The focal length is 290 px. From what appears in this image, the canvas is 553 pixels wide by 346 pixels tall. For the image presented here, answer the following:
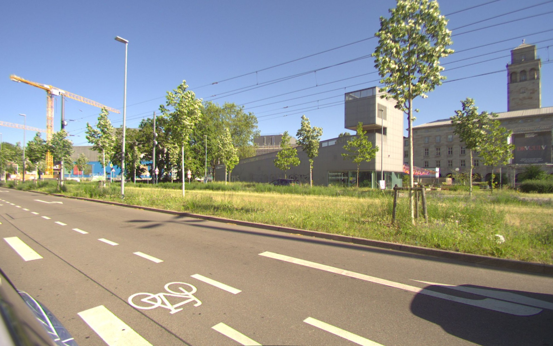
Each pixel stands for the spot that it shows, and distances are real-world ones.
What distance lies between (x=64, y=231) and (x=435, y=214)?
31.8 feet

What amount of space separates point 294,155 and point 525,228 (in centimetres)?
3540

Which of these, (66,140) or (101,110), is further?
(66,140)

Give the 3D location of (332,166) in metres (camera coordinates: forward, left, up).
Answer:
(42.35, -8.84, 0.84)

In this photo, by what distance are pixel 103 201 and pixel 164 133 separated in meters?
59.4

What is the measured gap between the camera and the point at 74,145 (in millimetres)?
27571

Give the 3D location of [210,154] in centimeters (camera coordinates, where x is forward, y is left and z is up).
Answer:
(6499, 1383, 372)

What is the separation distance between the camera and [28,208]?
1383cm

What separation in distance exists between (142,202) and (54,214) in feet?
12.3

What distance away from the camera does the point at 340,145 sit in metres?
41.4

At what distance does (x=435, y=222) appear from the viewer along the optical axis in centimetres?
702

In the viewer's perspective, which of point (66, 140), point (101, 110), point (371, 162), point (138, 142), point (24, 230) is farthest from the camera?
point (138, 142)

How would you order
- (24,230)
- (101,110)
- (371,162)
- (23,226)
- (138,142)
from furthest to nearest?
1. (138,142)
2. (371,162)
3. (101,110)
4. (23,226)
5. (24,230)

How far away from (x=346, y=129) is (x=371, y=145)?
26.8 ft

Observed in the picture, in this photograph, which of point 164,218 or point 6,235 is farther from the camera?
point 164,218

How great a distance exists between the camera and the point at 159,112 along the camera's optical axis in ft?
44.9

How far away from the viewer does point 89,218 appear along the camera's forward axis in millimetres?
10360

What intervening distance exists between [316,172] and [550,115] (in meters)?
77.8

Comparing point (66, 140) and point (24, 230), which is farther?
point (66, 140)

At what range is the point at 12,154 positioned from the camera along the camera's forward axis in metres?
40.1

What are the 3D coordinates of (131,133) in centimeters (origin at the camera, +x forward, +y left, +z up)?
(7031, 3447, 903)

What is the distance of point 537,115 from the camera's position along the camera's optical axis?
261 feet

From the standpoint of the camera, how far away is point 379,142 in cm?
3840
